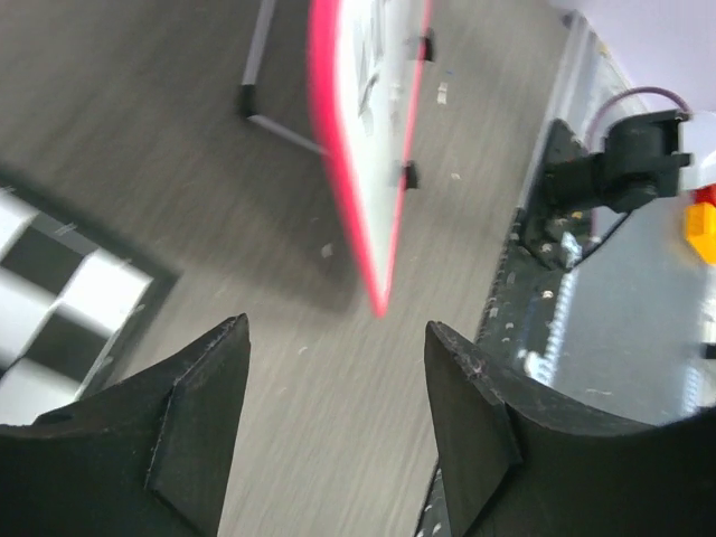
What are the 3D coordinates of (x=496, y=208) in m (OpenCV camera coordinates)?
(0.152, -0.066, 0.537)

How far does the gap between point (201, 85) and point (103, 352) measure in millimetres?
199

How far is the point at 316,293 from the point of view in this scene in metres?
0.38

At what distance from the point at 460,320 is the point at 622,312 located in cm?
33.0

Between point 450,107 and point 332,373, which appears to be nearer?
point 332,373

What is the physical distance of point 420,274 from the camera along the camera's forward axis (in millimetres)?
454

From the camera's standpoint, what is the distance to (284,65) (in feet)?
1.28

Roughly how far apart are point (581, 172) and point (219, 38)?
407 millimetres

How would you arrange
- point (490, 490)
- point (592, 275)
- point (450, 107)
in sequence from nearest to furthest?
point (490, 490) < point (450, 107) < point (592, 275)

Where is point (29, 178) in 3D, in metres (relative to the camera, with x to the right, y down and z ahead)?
(-0.191, -0.053, 0.274)

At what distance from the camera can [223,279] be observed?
1.110 ft

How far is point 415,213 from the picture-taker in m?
0.46

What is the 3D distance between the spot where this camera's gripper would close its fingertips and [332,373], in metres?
0.24

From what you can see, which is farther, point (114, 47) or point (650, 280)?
point (650, 280)

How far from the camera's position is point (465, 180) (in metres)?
0.51

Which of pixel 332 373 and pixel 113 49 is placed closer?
pixel 113 49

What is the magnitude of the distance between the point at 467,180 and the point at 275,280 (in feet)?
0.83

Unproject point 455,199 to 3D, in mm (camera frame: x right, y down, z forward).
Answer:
(100, -70, 498)

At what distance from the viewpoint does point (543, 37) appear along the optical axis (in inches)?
25.33

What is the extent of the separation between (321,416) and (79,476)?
0.33 meters

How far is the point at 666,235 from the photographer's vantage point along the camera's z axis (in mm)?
800

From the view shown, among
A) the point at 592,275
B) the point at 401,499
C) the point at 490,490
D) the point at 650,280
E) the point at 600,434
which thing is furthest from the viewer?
the point at 650,280

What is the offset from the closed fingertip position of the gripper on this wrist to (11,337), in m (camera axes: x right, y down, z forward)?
(-0.173, 0.017, 0.094)

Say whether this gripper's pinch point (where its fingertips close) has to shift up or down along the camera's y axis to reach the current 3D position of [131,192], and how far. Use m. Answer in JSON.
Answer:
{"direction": "up", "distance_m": 0.068}

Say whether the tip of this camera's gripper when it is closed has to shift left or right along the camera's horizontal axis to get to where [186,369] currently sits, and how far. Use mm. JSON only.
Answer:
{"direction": "left", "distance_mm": 28}

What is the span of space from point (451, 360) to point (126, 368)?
0.795ft

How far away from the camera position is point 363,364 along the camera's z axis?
40.2cm
